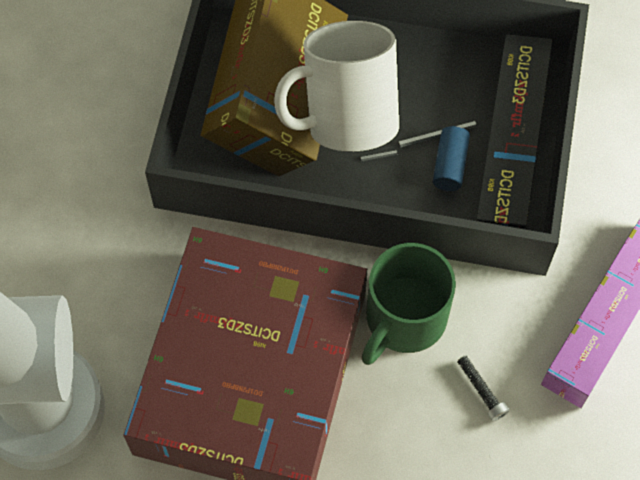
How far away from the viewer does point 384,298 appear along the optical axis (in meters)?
1.256

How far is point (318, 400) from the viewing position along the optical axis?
1152 mm

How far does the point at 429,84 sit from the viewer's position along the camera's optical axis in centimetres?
135.3

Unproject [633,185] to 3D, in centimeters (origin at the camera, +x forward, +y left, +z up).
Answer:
(131.0, -30.5, 5.3)

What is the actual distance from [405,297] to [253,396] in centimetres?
18.9

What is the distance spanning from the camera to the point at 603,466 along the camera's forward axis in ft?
3.917

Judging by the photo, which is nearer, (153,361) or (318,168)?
(153,361)

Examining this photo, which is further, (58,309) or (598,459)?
(598,459)

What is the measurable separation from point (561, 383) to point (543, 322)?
0.076 m

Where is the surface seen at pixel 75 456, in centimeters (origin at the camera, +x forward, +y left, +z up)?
(118.8, 21.6, -19.1)

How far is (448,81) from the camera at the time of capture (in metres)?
1.355

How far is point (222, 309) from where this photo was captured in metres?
1.186

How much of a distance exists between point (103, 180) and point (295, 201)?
208 millimetres

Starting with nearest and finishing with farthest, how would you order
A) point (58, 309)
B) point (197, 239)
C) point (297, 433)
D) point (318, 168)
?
point (58, 309), point (297, 433), point (197, 239), point (318, 168)

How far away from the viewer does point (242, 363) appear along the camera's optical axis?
116.6 cm

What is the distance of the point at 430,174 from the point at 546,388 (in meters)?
0.238

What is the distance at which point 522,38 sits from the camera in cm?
133.1
